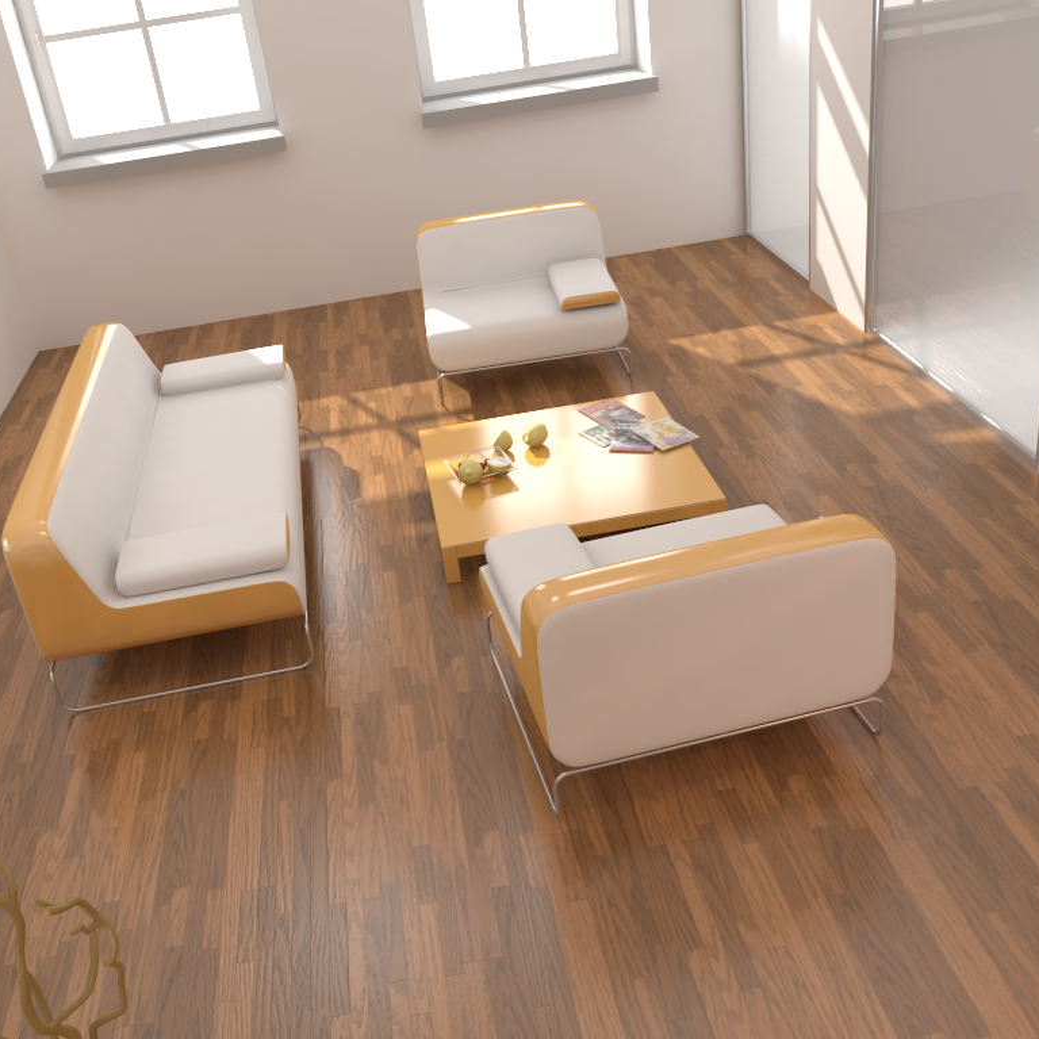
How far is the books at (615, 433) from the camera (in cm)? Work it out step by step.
Opposite edges: (581, 435), (652, 445)
Actual size ~ 28.3 cm
Size in pixels = sqrt((652 - 581)**2 + (445 - 435)**2) = 72 px
Focal length ~ 1200 px
Distance from the camera = focal length * actual size / size in pixels = 1200 * 28.3 / 72 = 471.7 cm
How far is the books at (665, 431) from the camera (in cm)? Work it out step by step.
Opposite edges: (631, 428), (698, 436)
Actual size ~ 26.0 cm
Size in pixels = sqrt((698 - 631)**2 + (436 - 428)**2) = 67 px
Distance from the camera = focal length * actual size / size in pixels = 1200 * 26.0 / 67 = 465.7 cm
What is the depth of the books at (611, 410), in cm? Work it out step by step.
Opposite edges: (578, 412), (642, 413)
Actual size ~ 25.9 cm
Size in pixels = sqrt((642 - 578)**2 + (413 - 412)**2) = 64 px
Distance from the camera = focal length * actual size / size in pixels = 1200 * 25.9 / 64 = 485.6 cm
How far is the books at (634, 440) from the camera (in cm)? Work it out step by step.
Opposite edges: (609, 446), (654, 447)
Actual size ~ 17.5 cm
Size in pixels = sqrt((654 - 609)**2 + (447 - 446)**2) = 45 px
Distance from the camera = focal length * actual size / size in pixels = 1200 * 17.5 / 45 = 466.7 cm
